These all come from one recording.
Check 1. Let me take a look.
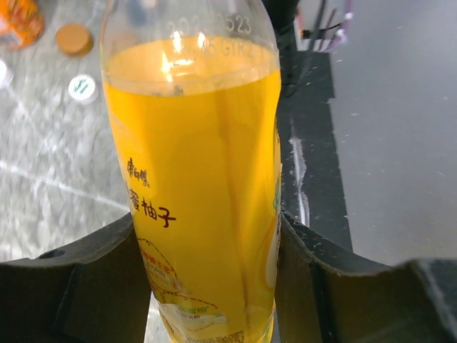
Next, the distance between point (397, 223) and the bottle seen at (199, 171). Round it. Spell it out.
Thirteen inches.
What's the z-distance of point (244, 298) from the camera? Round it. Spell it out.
Four inches.
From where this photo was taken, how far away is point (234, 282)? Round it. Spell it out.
Three inches.
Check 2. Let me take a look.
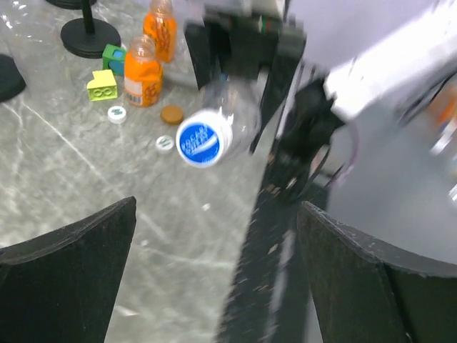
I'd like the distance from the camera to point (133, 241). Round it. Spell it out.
Fifteen inches.
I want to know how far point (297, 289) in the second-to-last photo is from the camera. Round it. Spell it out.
Three inches.
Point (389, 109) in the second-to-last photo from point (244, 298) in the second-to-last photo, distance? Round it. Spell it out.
Fourteen inches.
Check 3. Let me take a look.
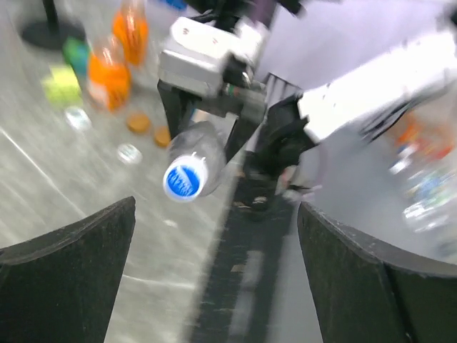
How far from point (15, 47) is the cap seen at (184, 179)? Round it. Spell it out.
Nineteen inches.
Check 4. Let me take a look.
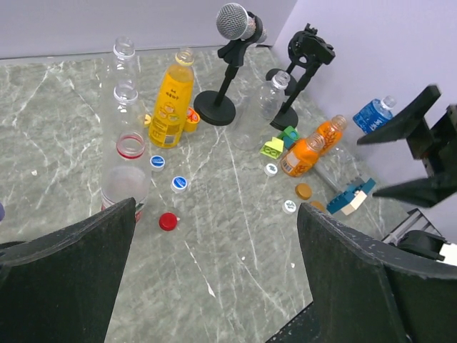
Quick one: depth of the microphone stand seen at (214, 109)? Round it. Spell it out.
Twenty-seven inches.
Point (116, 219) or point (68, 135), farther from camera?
Point (68, 135).
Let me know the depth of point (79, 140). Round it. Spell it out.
Twenty-one inches.
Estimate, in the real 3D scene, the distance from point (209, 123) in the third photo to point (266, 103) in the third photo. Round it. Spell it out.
Three inches.
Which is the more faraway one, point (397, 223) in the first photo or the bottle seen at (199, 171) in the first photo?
Point (397, 223) in the first photo.
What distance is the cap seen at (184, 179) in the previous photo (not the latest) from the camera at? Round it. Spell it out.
Eight inches.
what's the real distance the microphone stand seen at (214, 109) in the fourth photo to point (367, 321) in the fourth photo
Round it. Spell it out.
Twenty-six inches.
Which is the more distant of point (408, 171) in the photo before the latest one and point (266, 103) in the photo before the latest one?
Point (408, 171) in the photo before the latest one.
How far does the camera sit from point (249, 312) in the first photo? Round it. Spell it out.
Four inches.
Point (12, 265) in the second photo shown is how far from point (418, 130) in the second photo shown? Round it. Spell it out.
Thirty-two inches.
